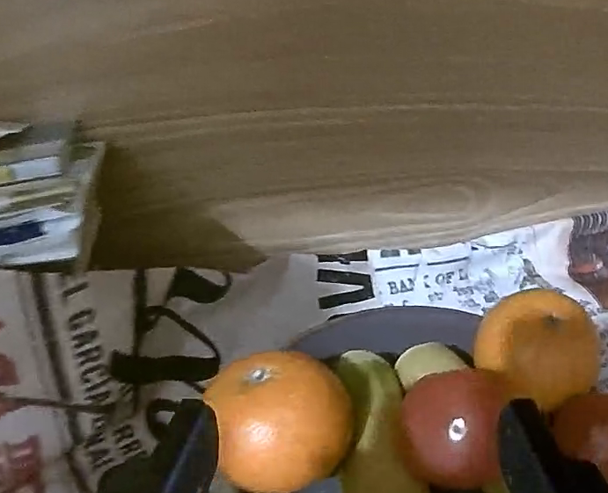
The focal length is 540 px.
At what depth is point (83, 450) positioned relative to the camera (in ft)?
0.794

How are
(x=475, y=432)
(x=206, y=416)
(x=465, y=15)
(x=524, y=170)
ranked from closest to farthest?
(x=206, y=416), (x=475, y=432), (x=465, y=15), (x=524, y=170)

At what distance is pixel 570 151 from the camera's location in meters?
0.348

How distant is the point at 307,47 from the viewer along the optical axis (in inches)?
10.79

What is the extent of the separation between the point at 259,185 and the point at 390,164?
81mm

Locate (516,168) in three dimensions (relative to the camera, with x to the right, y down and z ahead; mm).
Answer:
(144, -55, 348)

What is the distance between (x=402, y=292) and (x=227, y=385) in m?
0.181

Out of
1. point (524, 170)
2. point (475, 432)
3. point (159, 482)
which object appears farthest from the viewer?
point (524, 170)

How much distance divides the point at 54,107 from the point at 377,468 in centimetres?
23.6

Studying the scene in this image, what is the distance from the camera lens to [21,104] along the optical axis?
25.3cm

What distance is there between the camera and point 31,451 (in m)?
0.209

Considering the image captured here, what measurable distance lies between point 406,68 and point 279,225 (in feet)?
0.400

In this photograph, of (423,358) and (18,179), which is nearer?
(18,179)

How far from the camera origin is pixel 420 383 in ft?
0.661

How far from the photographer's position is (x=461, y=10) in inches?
10.84

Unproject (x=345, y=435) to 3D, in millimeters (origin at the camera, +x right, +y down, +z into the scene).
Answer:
(15, 74, 203)

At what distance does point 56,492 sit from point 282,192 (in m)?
0.209

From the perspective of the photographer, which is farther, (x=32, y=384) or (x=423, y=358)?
(x=423, y=358)

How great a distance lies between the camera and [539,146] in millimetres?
341

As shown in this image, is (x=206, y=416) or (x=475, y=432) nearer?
(x=206, y=416)

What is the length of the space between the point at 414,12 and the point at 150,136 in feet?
0.521

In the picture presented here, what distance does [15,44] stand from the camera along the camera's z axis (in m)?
0.235

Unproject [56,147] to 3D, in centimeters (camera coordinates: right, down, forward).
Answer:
(-11.9, -4.8, 23.8)
